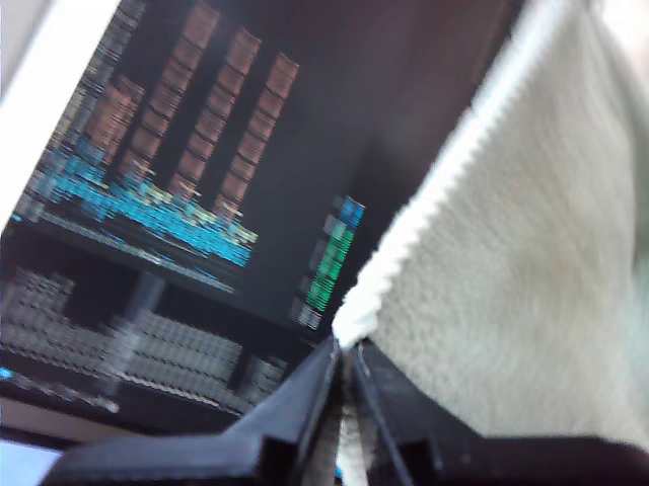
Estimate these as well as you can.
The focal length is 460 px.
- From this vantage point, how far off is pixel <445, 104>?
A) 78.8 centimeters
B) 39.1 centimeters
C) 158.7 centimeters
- B
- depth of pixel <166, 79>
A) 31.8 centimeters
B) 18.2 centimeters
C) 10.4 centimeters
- A
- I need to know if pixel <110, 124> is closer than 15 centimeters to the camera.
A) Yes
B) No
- B
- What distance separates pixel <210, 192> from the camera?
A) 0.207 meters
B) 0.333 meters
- B
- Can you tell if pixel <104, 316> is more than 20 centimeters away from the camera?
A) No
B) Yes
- B
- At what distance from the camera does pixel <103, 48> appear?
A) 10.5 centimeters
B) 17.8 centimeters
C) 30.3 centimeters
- C
